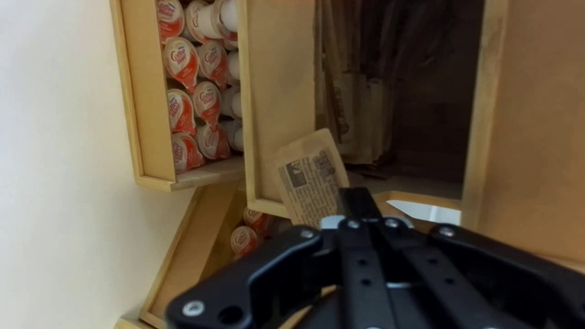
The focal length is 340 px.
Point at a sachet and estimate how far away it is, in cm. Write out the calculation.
Position in the image: (310, 177)
Edges: (279, 195), (344, 168)
Span in the image = sqrt((344 - 279)**2 + (195 - 168)**2) = 70 px
Actual span ~ 3.9 cm
Distance from the camera = focal length * actual span / span in the image = 340 * 3.9 / 70 = 18.9 cm
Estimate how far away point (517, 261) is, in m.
0.102
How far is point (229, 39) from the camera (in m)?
0.290
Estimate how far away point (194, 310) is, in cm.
8.5
